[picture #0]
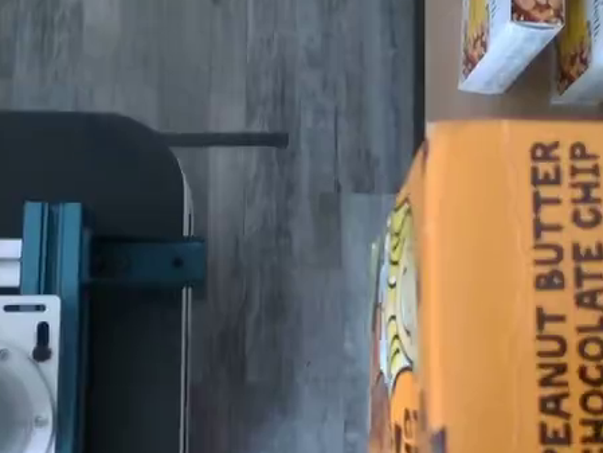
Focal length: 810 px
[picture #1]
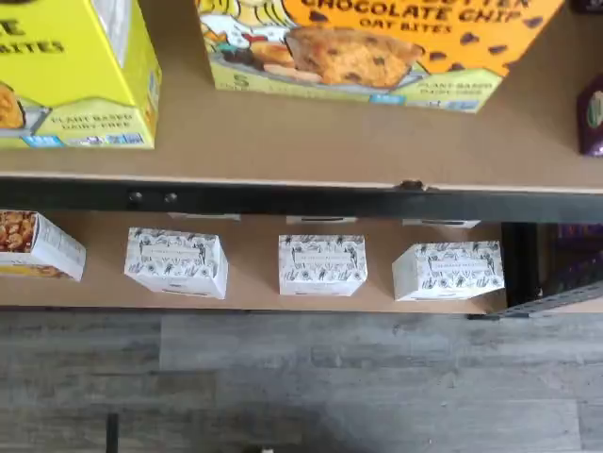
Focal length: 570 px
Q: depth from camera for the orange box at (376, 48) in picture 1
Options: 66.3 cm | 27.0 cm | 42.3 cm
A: 27.0 cm
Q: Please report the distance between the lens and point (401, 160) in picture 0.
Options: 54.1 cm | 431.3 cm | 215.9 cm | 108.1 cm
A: 108.1 cm
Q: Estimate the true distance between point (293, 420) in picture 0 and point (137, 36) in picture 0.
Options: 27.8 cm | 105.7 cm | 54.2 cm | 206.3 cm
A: 54.2 cm
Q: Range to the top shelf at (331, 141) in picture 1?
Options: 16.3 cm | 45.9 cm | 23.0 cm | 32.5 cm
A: 32.5 cm
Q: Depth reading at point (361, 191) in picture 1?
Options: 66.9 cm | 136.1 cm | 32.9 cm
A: 32.9 cm
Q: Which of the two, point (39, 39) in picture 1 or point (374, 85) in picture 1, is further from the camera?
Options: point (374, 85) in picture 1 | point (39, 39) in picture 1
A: point (374, 85) in picture 1
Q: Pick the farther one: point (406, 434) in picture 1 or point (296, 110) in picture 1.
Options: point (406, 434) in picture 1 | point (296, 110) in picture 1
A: point (406, 434) in picture 1
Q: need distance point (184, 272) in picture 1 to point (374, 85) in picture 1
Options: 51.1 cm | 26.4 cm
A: 51.1 cm
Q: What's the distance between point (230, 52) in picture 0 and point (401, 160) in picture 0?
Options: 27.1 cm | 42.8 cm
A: 27.1 cm
